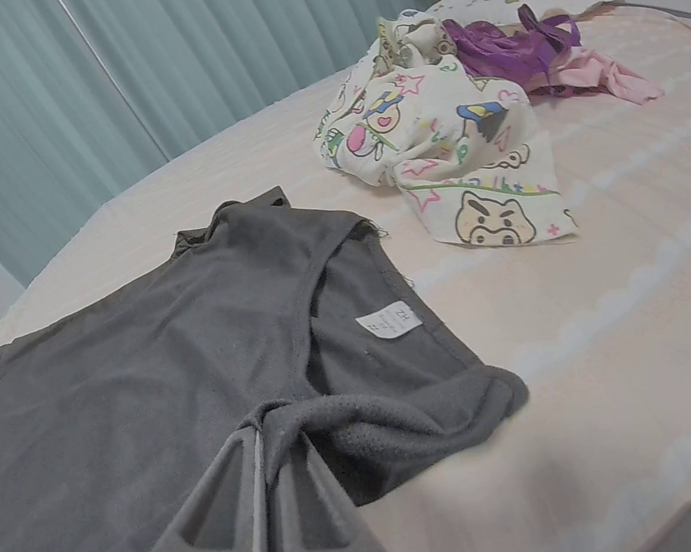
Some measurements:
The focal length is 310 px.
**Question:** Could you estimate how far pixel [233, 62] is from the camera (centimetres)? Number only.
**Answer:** 122

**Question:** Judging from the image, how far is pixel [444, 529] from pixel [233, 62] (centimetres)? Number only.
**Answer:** 167

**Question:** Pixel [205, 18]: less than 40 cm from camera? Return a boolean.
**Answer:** False

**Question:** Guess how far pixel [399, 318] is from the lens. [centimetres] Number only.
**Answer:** 18

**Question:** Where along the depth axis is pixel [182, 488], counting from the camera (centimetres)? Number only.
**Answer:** 12

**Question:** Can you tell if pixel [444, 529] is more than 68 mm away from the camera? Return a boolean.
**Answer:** True

